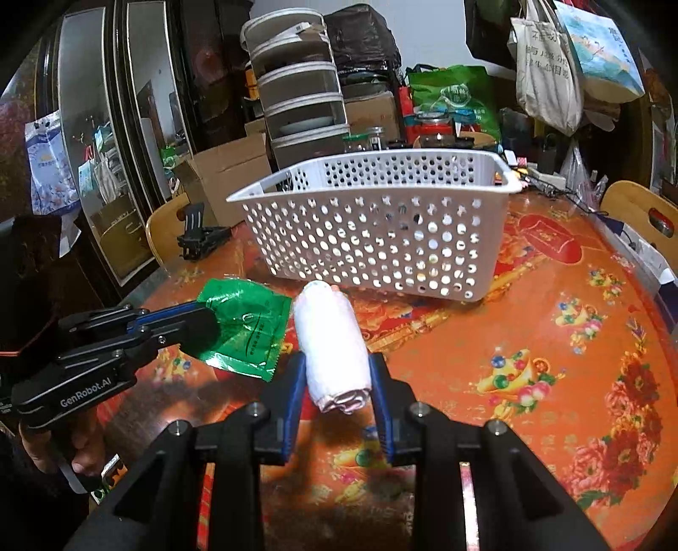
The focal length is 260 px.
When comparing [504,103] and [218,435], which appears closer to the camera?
[218,435]

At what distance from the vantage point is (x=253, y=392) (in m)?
0.210

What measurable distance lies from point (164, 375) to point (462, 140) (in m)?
0.863

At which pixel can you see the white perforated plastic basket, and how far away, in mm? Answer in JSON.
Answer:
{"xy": [382, 237], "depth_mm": 222}

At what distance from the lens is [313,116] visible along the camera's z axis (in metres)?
0.593

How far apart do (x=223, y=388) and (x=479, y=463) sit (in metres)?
0.222

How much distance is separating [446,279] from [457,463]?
0.628ft

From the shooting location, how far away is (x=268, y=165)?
61.9 cm

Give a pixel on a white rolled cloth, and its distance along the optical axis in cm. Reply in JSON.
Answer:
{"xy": [333, 339], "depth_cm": 12.3}

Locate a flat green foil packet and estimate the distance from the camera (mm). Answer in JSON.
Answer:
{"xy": [250, 326], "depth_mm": 171}

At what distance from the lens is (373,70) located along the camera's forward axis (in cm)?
77.8

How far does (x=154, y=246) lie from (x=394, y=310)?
2.092 ft

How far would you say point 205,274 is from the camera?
417 millimetres

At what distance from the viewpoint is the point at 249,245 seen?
0.471 meters

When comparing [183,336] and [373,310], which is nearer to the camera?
[183,336]

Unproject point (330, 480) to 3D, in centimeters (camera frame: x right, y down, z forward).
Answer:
(-0.3, 12.5, 14.0)

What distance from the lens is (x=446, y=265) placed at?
0.699ft

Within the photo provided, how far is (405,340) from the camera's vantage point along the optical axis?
225 millimetres

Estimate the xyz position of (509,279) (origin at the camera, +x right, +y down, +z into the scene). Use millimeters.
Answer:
(202, -14, 255)
